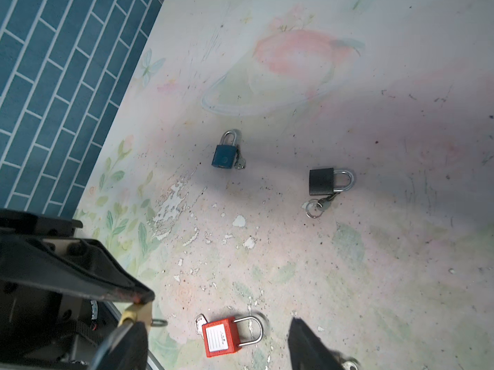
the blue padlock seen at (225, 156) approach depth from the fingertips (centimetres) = 31.2
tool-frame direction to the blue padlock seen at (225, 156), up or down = down
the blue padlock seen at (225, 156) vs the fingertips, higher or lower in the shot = higher
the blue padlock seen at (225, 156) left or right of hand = right
